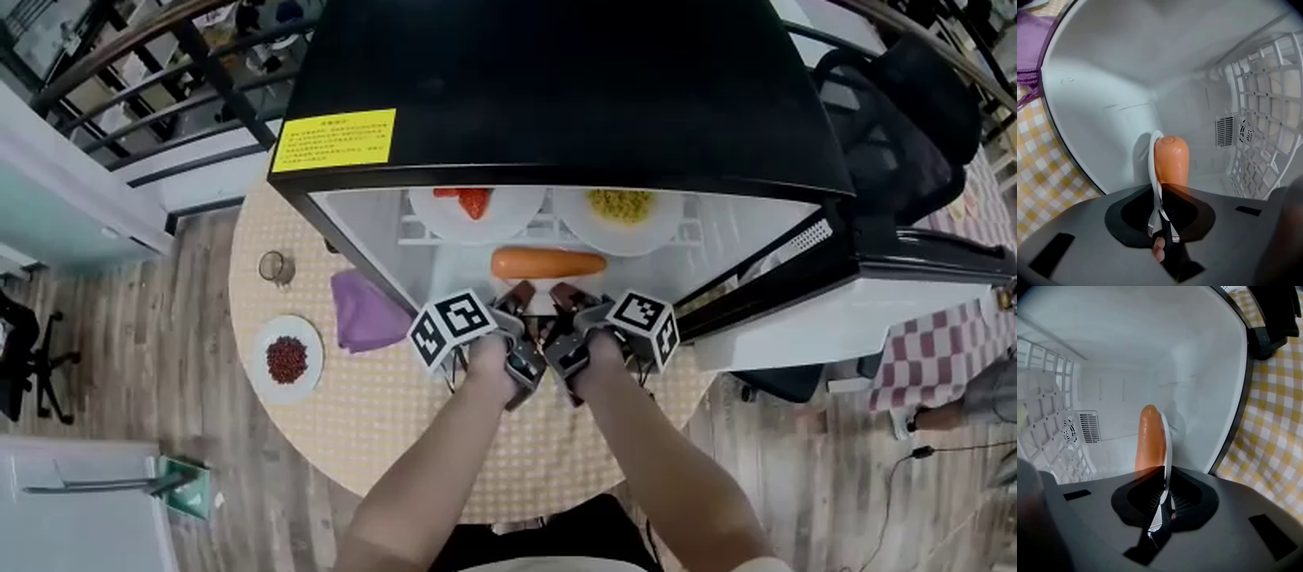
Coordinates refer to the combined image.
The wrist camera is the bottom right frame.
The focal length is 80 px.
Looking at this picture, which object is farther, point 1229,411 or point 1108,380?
point 1108,380

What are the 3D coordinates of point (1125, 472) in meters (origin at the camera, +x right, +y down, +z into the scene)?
(-0.125, 0.154, 0.277)

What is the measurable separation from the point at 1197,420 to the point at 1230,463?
2.74 inches

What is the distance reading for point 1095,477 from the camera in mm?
230

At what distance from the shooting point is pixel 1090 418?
184 mm

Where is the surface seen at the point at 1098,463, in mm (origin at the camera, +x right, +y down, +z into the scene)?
(-203, 113, 240)

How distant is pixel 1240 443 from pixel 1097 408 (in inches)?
10.79

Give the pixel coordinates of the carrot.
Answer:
[1149, 439]

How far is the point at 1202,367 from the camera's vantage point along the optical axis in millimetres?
61

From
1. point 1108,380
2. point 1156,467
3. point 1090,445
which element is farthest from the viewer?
point 1090,445

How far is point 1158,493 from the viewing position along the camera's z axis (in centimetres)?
9.2

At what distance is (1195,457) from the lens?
8.2cm

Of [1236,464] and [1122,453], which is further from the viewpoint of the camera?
[1122,453]

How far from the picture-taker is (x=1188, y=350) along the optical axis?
2.74 inches

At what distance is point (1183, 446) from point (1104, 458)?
0.262 metres

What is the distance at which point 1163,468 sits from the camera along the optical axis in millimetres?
99

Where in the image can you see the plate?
(1167, 448)

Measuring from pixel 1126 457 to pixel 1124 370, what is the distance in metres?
0.251

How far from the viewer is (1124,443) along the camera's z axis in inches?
9.58
